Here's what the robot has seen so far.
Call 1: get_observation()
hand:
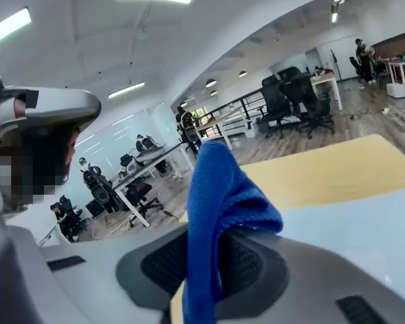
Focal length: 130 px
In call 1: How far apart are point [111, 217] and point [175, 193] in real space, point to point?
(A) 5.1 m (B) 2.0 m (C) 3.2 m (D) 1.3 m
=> B
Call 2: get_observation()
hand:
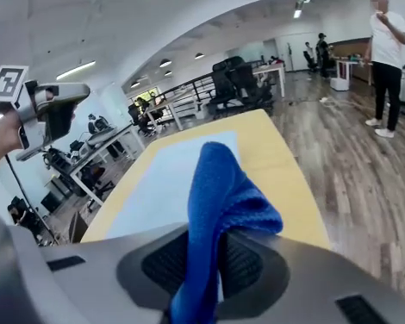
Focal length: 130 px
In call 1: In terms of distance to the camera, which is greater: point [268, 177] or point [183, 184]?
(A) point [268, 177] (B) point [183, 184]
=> B
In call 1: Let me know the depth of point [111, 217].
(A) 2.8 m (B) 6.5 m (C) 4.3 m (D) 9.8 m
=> A
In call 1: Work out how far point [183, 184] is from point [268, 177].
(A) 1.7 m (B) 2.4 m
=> B
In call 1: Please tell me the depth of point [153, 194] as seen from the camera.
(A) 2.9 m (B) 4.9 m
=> A
